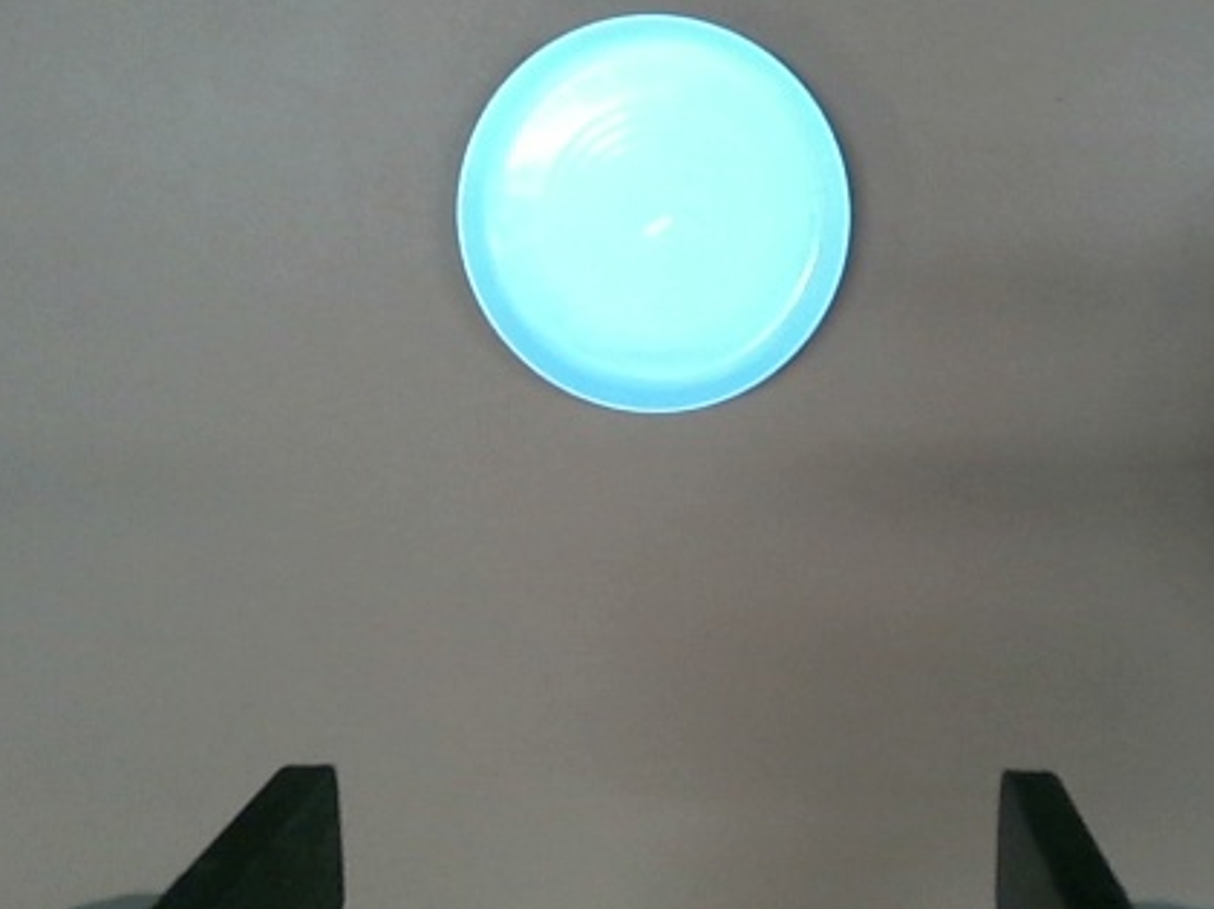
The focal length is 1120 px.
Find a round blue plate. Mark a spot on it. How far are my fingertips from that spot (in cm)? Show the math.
Where the fingertips would meet: pixel (668, 833), depth ≈ 16.4 cm
Round blue plate: pixel (656, 197), depth ≈ 53.7 cm
Ahead = object depth − fingertip depth = 53.7 − 16.4 = 37.3 cm
Right of the fingertips ≈ -2.9 cm
Down from the fingertips ≈ -16.4 cm
Straight-line distance = √(ahead² + right² + down²) = √(37.3² + (-2.9)² + (-16.4)²) = 40.8 cm
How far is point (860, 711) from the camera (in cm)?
59.4
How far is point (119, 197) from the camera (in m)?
0.548
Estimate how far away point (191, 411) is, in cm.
56.8
